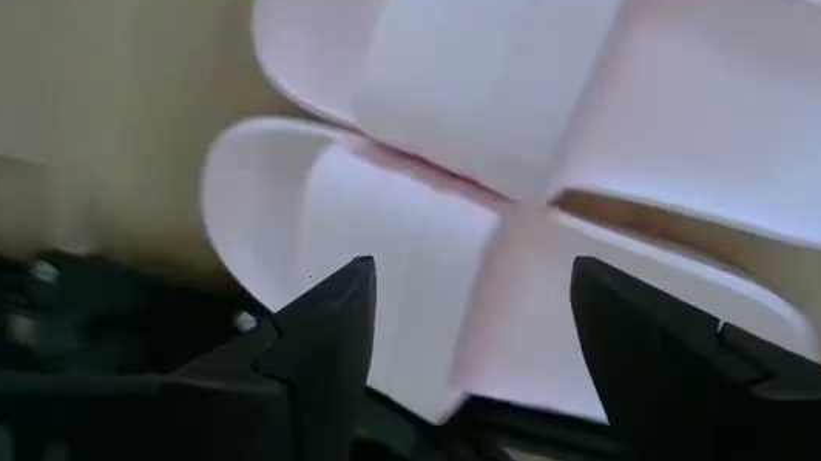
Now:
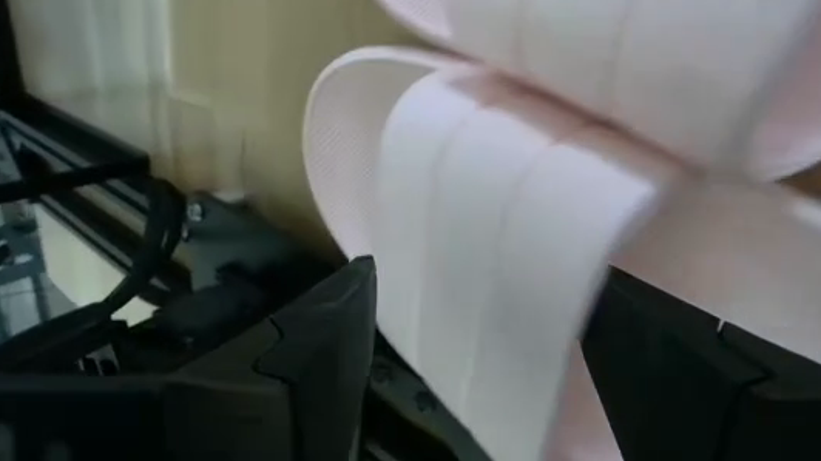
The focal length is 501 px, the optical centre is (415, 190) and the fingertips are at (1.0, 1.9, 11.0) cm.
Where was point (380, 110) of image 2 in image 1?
[290, 170]
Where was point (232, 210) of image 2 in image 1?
[92, 264]
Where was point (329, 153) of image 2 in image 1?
[231, 203]
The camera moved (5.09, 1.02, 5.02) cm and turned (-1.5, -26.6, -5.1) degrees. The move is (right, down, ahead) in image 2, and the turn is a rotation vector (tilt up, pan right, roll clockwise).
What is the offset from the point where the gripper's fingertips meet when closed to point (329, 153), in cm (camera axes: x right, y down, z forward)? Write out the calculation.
In image 1: (231, 203)
Lens distortion: small
Corrected for the turn = (231, 203) rotated by (1.5, 26.6, 5.1) degrees = (471, 184)
Disparity in x = 471 - 329 = 142 px
Pixels from centre = 471 - 415 = 56 px
Depth = (focal length × move right - pixels from centre × move ahead) / disparity = (501 × 5.09 - 56 × 5.02) / 142 = (2550.09 - 281.12) / 142 = 2268.97 / 142 = 16.0 cm
Right of the camera = (x - centre x) × depth / focal length = (329 - 415) × 16.0 / 501 = -2.7 cm
Down from the camera = (y - centre y) × depth / focal length = (153 - 190) × 16.0 / 501 = -1.2 cm
Offset = (right, down, depth) - fingertips = (-2.7, -1.2, 16.0) - (1.0, 1.9, 11.0) = (-3.7, -3.1, 5.0) cm
Between the fingers? no
